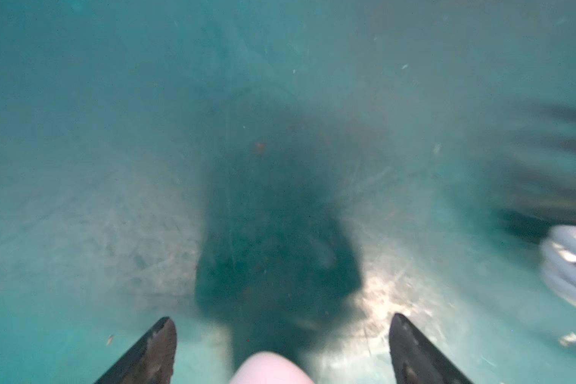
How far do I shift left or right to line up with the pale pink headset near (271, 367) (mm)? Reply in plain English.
My estimate is 4 mm left.

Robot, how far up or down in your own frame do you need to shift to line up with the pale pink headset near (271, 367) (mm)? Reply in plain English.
31 mm down relative to the gripper axis.

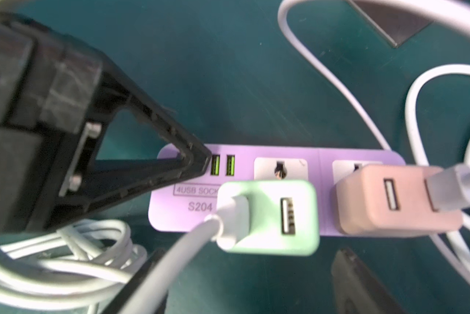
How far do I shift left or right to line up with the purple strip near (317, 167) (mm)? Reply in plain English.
My estimate is 40 mm right.

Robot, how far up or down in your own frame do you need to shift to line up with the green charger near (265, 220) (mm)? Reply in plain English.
3 mm up relative to the gripper axis.

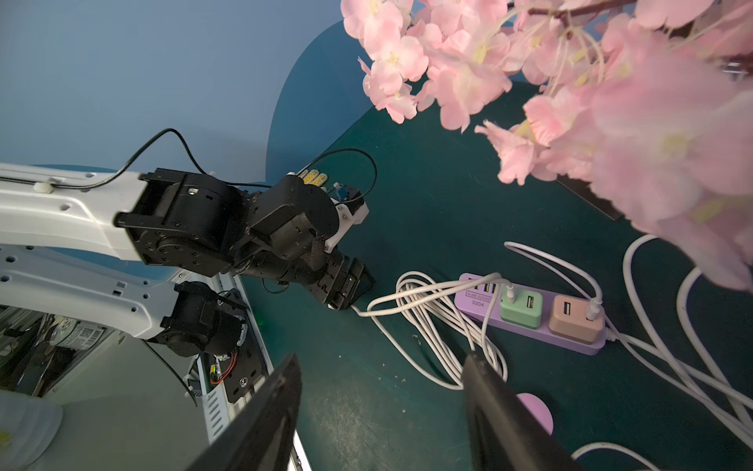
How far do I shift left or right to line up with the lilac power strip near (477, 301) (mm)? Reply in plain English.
My estimate is 128 mm right.

